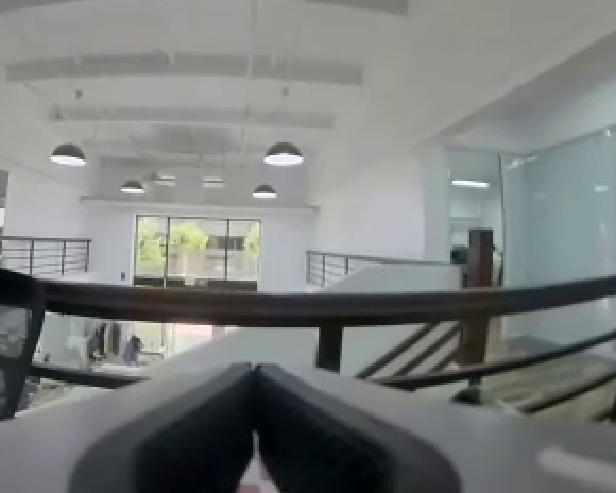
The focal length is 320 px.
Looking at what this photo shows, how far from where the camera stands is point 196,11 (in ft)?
8.99

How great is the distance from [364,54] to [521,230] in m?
3.00

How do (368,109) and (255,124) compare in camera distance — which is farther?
(255,124)

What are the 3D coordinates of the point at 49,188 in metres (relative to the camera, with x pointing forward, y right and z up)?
(4.312, -4.380, 0.914)

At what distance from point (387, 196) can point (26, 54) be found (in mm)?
5300

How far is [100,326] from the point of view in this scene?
5.97 meters

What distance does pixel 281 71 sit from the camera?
3.92 meters

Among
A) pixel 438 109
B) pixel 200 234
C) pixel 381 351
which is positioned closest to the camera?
pixel 381 351

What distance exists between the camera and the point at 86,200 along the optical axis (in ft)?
15.83

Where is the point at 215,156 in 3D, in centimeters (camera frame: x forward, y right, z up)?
(539.2, -163.0, 161.4)

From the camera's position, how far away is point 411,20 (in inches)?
116.81

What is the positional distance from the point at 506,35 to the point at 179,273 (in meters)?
5.42

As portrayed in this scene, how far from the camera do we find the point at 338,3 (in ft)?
8.77

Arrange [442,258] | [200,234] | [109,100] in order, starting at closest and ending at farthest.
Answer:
[442,258], [109,100], [200,234]

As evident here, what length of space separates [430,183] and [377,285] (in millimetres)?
1736

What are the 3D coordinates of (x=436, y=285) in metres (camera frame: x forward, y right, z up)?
(2.365, 0.947, -0.297)

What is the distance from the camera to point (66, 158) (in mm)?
3270

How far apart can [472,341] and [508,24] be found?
235.9 cm

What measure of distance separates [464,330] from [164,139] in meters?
5.14

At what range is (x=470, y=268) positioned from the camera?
2473 millimetres

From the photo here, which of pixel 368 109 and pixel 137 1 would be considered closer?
pixel 137 1

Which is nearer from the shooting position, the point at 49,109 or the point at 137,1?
the point at 137,1

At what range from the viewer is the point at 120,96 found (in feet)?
13.32
